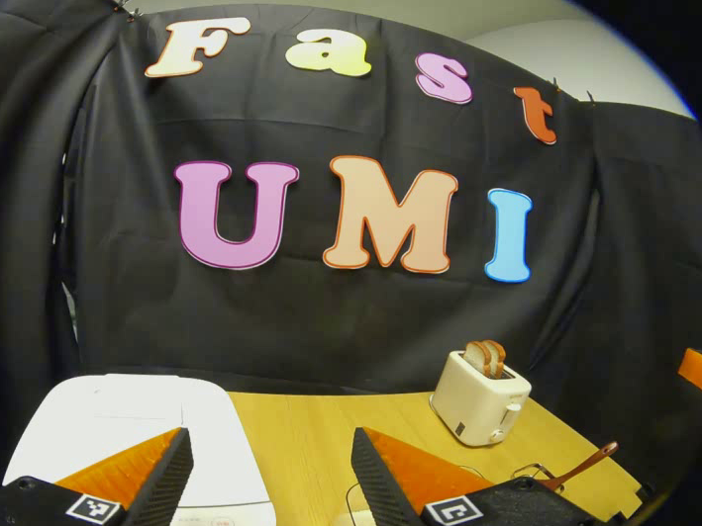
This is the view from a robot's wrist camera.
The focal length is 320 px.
**Question:** In the actual world, the surface at 114,135 is how far from the counter at pixel 296,430?
**Answer:** 91 centimetres

**Question:** How far back from the lens is the counter at pixel 296,430?
**Answer:** 53 centimetres

**Question:** depth of the surface at 385,69
**Answer:** 73 centimetres

**Question:** What's the camera's distance to the surface at 502,228?
**Answer:** 80 centimetres

**Question:** How much distance separates the camera from the surface at 41,139?
**Answer:** 41 centimetres

